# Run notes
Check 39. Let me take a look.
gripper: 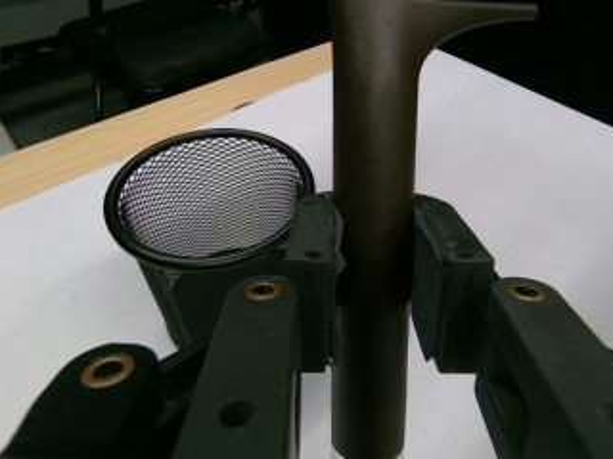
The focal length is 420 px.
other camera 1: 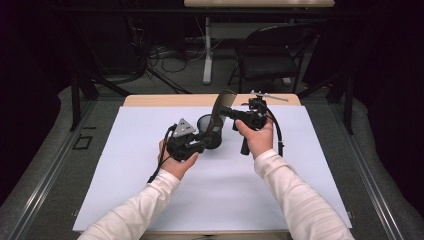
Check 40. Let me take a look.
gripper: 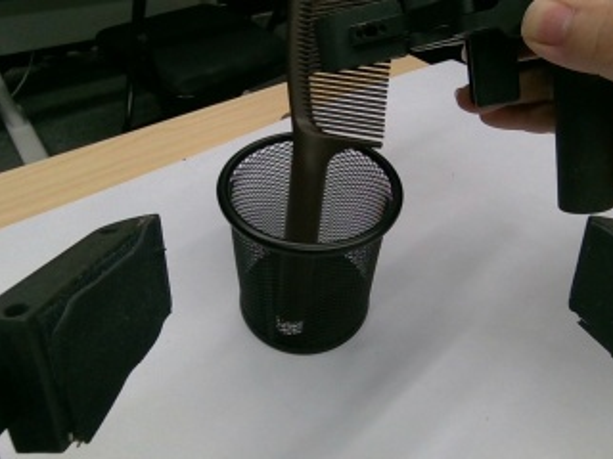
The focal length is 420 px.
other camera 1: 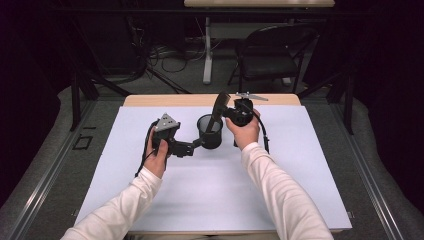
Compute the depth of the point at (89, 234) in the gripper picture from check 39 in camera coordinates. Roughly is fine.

approx. 302 mm

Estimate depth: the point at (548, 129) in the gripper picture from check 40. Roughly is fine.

approx. 196 mm

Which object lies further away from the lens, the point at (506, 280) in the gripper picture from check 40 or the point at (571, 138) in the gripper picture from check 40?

the point at (506, 280) in the gripper picture from check 40

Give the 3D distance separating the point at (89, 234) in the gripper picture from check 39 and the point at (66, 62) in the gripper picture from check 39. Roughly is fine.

approx. 1881 mm

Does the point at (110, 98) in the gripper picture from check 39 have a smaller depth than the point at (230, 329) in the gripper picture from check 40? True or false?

false

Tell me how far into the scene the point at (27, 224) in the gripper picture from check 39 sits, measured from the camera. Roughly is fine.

approx. 308 mm

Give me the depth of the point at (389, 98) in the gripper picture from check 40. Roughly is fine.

approx. 465 mm

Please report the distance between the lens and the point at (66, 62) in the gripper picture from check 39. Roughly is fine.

approx. 1824 mm

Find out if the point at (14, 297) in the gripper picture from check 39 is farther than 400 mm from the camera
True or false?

false

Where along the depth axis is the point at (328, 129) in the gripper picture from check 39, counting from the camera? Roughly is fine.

approx. 391 mm

